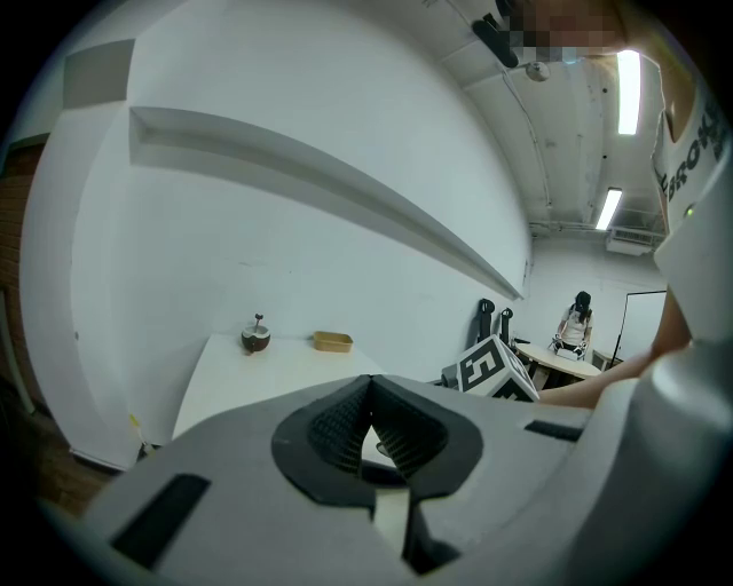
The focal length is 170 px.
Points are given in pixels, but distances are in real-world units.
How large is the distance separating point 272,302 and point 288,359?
24.9 cm

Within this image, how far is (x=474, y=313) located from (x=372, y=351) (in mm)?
1468

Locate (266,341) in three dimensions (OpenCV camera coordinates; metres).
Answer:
(-0.363, 0.181, 0.550)

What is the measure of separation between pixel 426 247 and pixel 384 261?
0.400 metres

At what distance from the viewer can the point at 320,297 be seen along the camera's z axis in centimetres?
76.8

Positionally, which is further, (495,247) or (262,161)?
(495,247)

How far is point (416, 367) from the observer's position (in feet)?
4.365

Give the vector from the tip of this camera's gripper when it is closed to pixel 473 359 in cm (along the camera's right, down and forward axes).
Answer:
(11.4, 2.7, 6.5)

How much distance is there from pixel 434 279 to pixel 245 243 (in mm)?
1192

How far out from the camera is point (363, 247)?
0.853m

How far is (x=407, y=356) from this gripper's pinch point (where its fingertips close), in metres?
1.237

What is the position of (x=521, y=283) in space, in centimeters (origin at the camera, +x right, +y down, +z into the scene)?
(319.5, -15.7, 291.5)

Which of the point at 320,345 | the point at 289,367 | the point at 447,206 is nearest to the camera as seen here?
the point at 289,367

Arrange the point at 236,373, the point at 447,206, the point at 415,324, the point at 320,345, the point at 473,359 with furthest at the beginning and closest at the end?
1. the point at 415,324
2. the point at 447,206
3. the point at 320,345
4. the point at 236,373
5. the point at 473,359

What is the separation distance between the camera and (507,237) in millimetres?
1899

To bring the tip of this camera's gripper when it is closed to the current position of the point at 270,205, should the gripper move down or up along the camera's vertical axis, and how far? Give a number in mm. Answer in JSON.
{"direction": "up", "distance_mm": 391}

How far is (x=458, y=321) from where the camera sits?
1.609 meters

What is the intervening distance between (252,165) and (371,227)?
60.6 cm

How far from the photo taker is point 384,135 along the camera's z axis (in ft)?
2.104

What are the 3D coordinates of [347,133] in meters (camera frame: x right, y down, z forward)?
(-0.083, -0.631, 0.546)

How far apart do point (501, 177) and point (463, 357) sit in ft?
8.485

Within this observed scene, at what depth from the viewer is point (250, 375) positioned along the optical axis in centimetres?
40.3

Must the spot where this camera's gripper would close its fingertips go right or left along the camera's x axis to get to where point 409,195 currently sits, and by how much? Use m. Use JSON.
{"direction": "right", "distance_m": 0.195}

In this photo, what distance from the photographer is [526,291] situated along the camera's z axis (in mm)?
3403

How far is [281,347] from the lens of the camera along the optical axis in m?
0.623

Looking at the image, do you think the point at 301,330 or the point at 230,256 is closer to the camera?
the point at 230,256

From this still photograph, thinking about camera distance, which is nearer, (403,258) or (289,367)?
(289,367)
